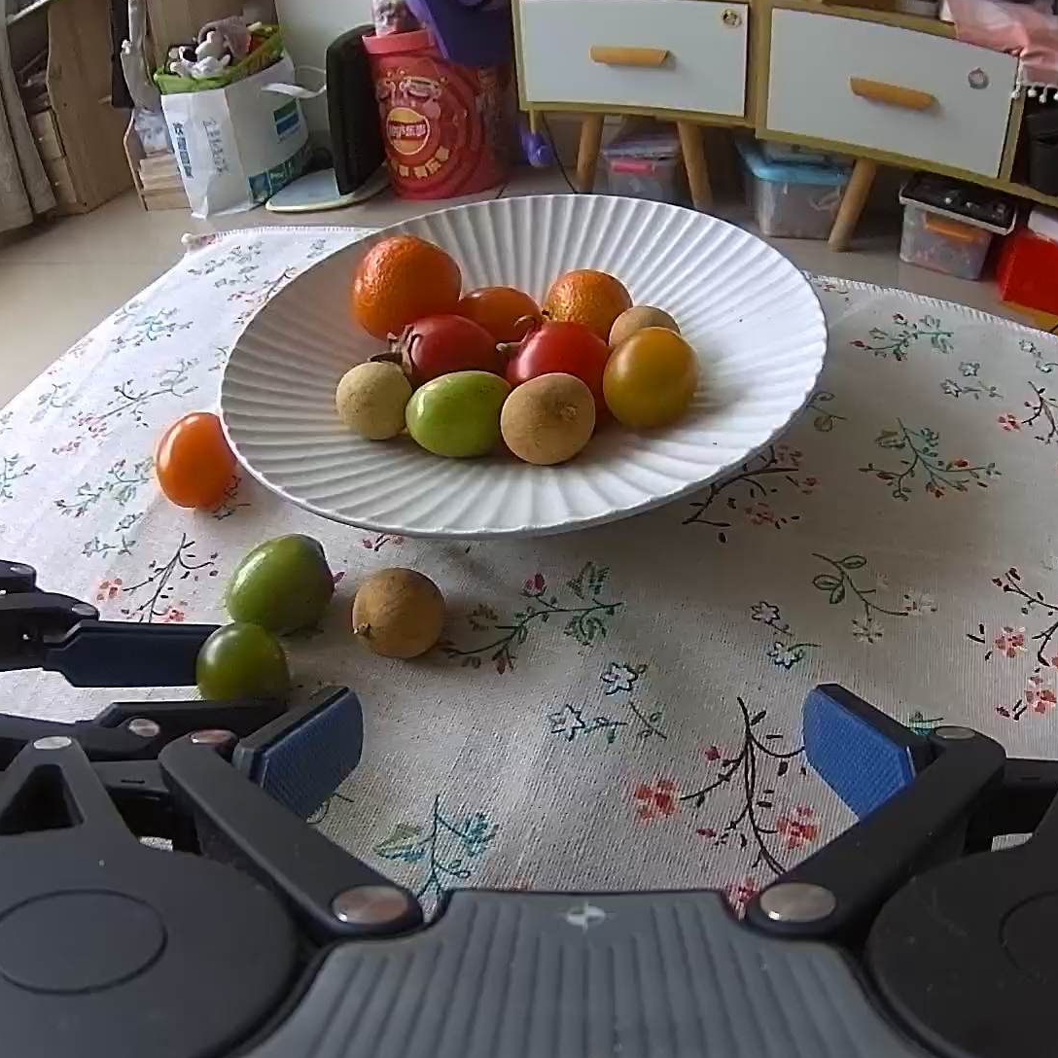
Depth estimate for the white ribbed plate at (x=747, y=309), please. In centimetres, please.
around 24.4 centimetres
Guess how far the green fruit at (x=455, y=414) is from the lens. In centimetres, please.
around 20.9 centimetres
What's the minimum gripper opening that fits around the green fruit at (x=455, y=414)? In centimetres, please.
around 2.8 centimetres
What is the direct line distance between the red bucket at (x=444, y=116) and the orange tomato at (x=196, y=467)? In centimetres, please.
around 114.8 centimetres
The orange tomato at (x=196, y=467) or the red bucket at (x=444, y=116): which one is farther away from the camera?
the red bucket
